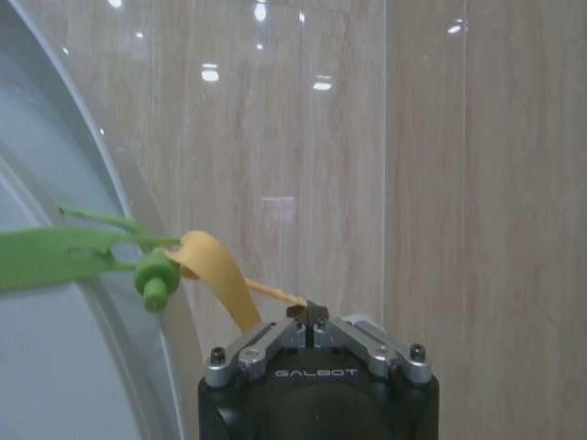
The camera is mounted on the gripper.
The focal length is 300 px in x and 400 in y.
What's the distance to pixel <474, 352> from the camera position? [centimetres] Just the number. -> 36.9
How far into the scene is pixel <348, 153>, counting from the camera? [centimetres] Just the number. -> 63.7
Please verify whether the lens is less than 47cm from pixel <495, 305>. -> yes
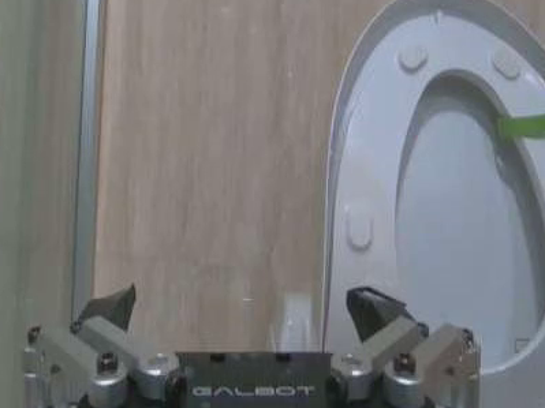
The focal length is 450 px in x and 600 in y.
What's the distance to pixel <89, 48> from the camera position? [centimetres] Just the number. -> 78.2
How far into the scene is pixel <400, 62>, counting from the camera? [centimetres] Just the number. -> 64.8
Please verify whether the lens is less than 200cm from pixel <328, 120>. -> yes
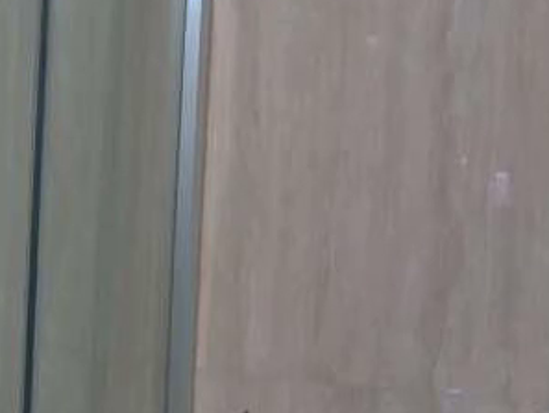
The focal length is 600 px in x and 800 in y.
What's the distance to pixel <302, 356> from the camera position? [centimetres] Just the number. -> 87.4
How far into the scene is pixel <344, 215>, counting from the camera? [centimetres] Just the number. -> 88.4
Please verify whether the lens is less than 100cm from pixel <492, 167>. -> yes
